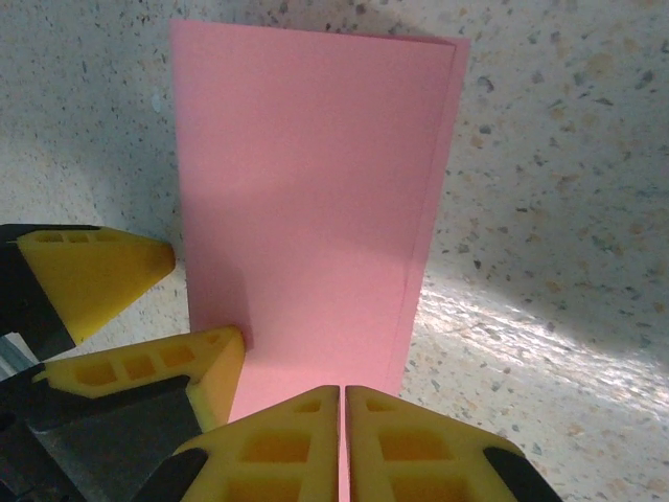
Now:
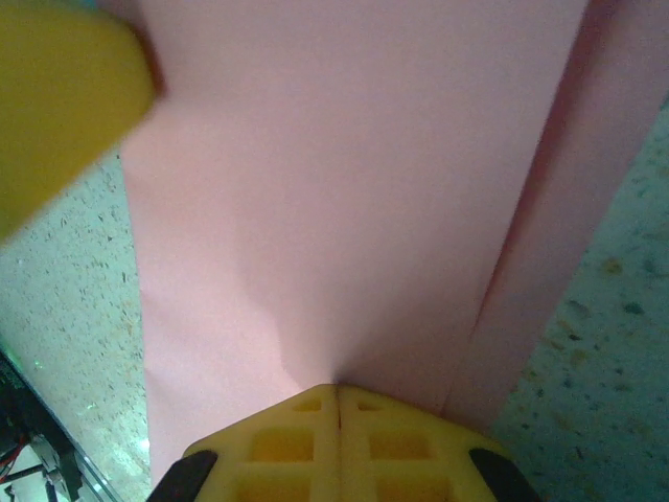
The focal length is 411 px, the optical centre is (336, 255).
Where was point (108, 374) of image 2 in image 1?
hidden
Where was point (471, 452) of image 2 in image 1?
on the gripper
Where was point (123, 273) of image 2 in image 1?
[175, 290]
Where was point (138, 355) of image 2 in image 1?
hidden
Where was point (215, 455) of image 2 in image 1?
on the gripper
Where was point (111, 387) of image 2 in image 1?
hidden
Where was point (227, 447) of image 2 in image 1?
on the gripper
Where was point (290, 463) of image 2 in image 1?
on the gripper
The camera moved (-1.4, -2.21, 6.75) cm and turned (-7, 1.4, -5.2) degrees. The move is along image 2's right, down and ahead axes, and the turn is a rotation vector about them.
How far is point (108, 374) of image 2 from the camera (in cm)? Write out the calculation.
Match in image 1: hidden, so can't triangulate
Estimated depth: about 19.4 cm
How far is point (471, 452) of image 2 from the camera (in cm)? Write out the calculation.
Match in image 1: it moves with the camera, so can't triangulate
Estimated depth: about 6.3 cm
